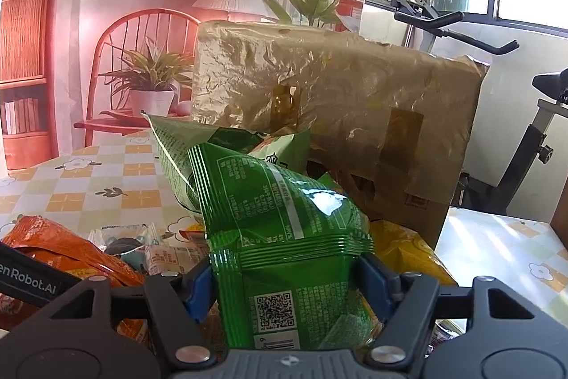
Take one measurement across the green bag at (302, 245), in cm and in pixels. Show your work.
Actual size ≈ 6.3 cm
Edge pixels: (208, 248), (373, 244)
Apparent size = √((373 − 208)² + (248 − 244)²) = 165 px
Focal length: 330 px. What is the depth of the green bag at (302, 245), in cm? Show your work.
Depth = focal length × actual size ÷ apparent size = 330 × 6.3 ÷ 165 = 12.6 cm
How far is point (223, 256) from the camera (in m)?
0.114
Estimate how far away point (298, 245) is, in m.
0.116
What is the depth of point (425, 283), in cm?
8.7
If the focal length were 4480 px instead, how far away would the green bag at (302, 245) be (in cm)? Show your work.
Depth = focal length × actual size ÷ apparent size = 4480 × 6.3 ÷ 165 = 171.1 cm
